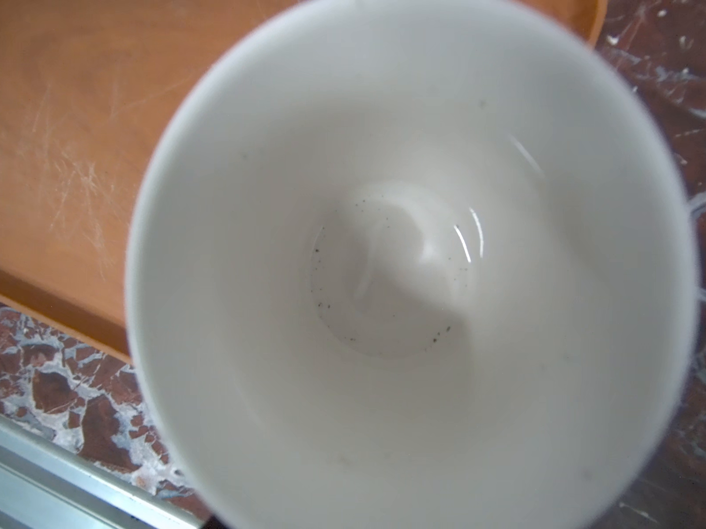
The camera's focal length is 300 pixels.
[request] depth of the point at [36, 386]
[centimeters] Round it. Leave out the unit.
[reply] 16
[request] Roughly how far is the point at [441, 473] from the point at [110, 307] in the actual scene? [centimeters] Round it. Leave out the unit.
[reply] 16
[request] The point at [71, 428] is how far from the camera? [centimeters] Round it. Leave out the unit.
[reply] 16
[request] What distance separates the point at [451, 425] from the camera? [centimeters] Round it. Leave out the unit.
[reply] 7
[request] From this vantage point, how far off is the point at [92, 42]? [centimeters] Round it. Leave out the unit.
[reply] 15
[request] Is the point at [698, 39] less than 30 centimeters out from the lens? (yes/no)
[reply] yes
